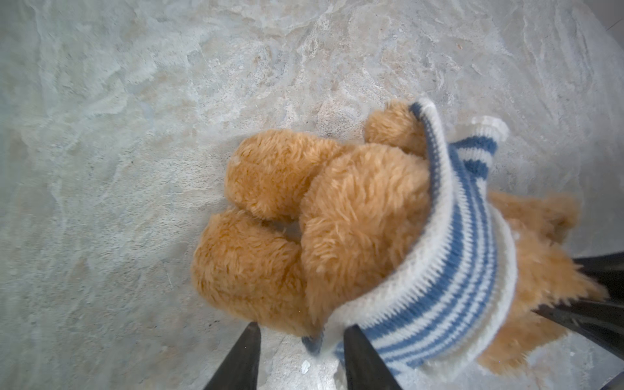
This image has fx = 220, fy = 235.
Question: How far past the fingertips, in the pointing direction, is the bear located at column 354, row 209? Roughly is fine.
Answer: 3 centimeters

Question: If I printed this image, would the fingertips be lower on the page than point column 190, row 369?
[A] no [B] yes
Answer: A

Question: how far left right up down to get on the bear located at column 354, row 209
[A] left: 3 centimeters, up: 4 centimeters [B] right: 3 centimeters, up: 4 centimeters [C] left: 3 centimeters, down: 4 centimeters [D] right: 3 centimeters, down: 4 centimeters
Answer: B

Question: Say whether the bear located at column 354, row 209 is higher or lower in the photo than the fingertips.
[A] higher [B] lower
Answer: A

